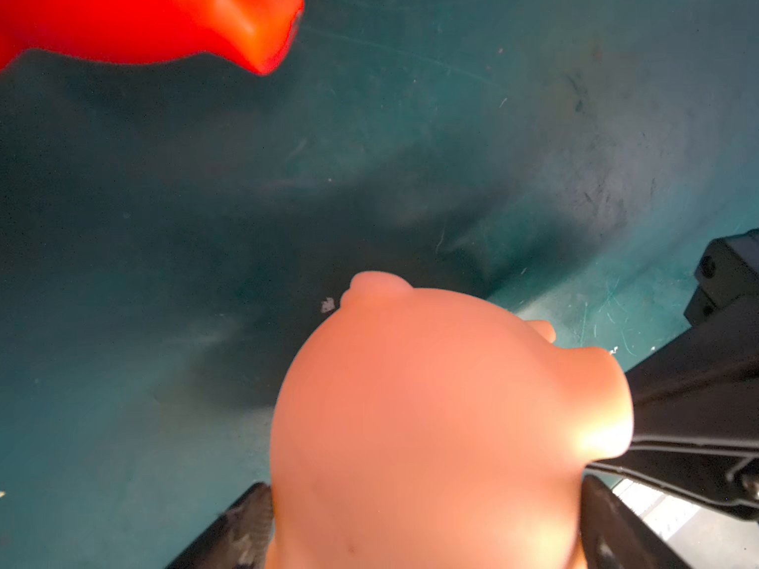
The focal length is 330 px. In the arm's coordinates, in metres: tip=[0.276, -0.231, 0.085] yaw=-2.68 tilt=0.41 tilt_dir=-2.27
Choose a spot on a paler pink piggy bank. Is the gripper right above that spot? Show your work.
Paler pink piggy bank: pixel (473, 501)
Where the gripper would land: (424, 469)
Offset right in the picture ≈ 0.004 m
Offset up in the picture ≈ 0.007 m, ignoring height (the point only appears below the landing spot because of the viewpoint)
Picture right, in the arm's axes = (cos(yaw), sin(yaw)) = (cos(-2.68), sin(-2.68)) = (-0.895, -0.445)
Picture up, in the arm's axes = (-sin(yaw), cos(yaw)) = (0.445, -0.895)
Move = offset right · picture right + offset up · picture up = 0.004 · (-0.895, -0.445) + 0.007 · (0.445, -0.895) = (0.000, -0.008) m
New position = tip + move = (0.276, -0.231) + (0.000, -0.008) = (0.276, -0.239) m
Length of the move = √(0.000² + (-0.008)²) = 0.008 m
Lined up (within 0.02 m)? 0.008 < 0.02, so yes
